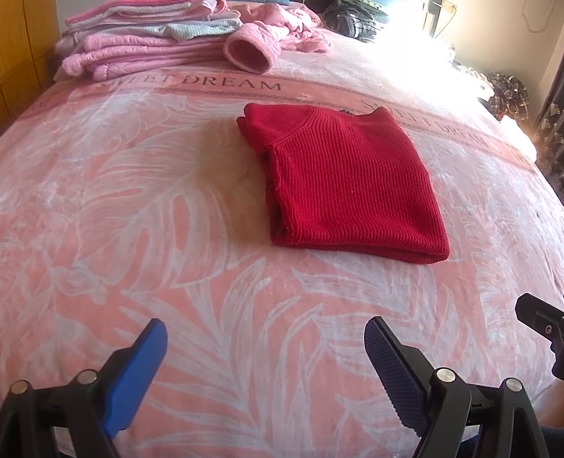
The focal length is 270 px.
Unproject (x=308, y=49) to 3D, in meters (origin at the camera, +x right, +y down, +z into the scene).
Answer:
(0.091, -0.567, 0.720)

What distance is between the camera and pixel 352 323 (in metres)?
0.226

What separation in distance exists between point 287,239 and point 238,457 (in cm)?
18.8

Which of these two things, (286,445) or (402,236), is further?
(402,236)

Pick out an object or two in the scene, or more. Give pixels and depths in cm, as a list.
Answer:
- red knit sweater (348, 184): 29.3 cm
- pink leaf-print bedspread (110, 217): 24.9 cm
- loose pink garment (279, 32): 69.8 cm

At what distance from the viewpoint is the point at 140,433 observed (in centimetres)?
13.7

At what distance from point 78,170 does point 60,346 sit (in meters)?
0.234

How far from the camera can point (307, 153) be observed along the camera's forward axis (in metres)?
0.292

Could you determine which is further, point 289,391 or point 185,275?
point 185,275

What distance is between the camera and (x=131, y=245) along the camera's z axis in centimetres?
23.5

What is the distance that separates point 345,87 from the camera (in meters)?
0.566

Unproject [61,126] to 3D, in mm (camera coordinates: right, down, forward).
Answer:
(-399, -199, 351)

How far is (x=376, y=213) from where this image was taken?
27.9cm

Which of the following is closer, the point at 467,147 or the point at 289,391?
the point at 289,391

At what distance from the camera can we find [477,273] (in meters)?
0.288

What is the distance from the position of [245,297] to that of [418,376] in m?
0.175

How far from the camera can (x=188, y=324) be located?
201 mm

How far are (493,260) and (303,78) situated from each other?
1.722 feet
